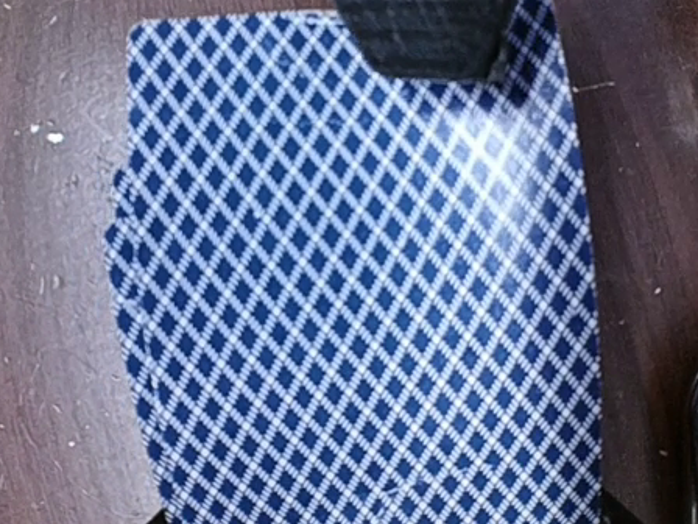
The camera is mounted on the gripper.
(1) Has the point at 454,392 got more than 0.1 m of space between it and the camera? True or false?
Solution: false
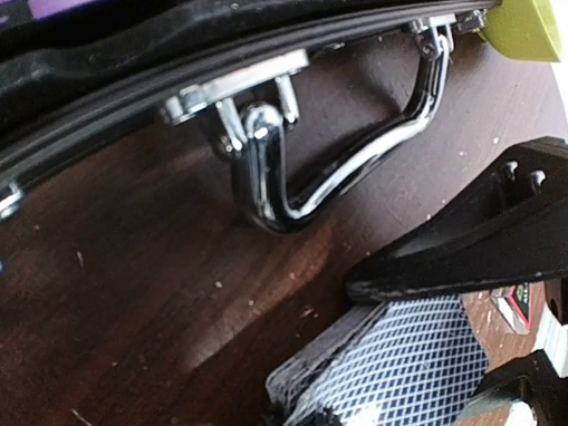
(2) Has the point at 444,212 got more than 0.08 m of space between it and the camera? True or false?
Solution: true
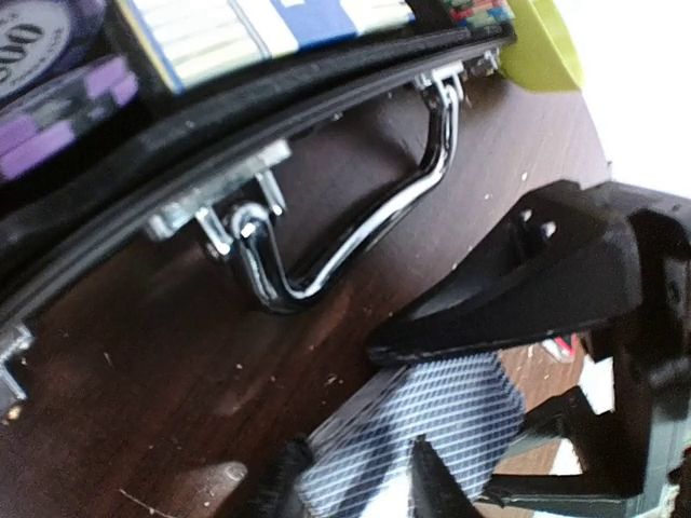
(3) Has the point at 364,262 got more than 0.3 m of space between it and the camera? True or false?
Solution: false
